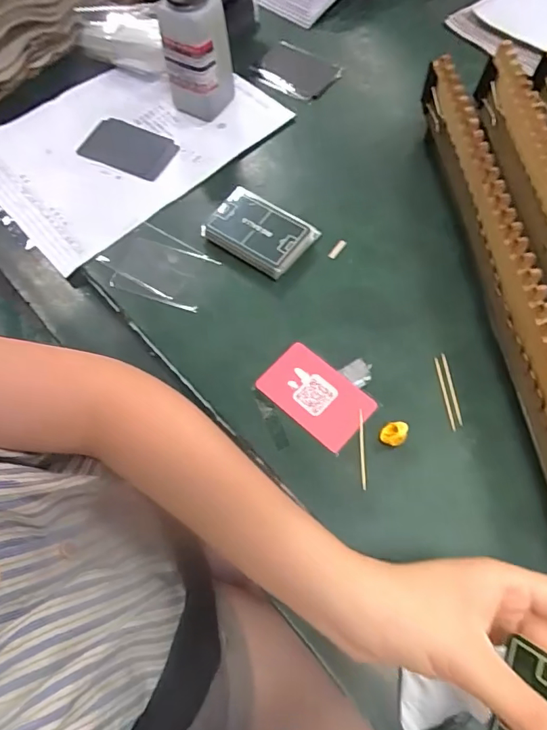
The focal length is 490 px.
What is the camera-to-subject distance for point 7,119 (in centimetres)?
53.4

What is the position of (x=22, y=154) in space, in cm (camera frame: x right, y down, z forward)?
(-26.0, -21.8, 51.1)

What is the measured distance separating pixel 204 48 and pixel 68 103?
190 mm

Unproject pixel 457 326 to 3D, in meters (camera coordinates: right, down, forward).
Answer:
(0.155, -0.032, 0.416)

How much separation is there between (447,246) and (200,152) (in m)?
0.268

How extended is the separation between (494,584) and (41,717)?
0.234m

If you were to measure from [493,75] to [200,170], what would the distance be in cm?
29.6

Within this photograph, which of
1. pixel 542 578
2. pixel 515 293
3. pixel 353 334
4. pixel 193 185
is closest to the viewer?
pixel 542 578

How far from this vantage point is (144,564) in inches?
14.28

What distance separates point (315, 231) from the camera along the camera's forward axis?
1.491ft

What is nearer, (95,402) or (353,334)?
(95,402)

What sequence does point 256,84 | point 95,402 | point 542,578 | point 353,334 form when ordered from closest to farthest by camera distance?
point 542,578
point 95,402
point 353,334
point 256,84

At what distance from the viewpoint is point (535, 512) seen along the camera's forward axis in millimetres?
352

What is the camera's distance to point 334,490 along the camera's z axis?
360 millimetres

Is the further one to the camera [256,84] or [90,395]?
[256,84]

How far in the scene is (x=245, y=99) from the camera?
21.38 inches

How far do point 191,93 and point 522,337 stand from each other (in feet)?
1.311

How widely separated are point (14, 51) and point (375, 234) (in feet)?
1.459

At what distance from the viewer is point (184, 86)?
504 millimetres

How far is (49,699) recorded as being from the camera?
25.3 cm

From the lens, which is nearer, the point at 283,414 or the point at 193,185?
the point at 283,414

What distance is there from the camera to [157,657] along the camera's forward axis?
34.9 cm

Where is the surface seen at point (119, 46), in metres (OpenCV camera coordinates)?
(-0.170, -0.352, 0.545)
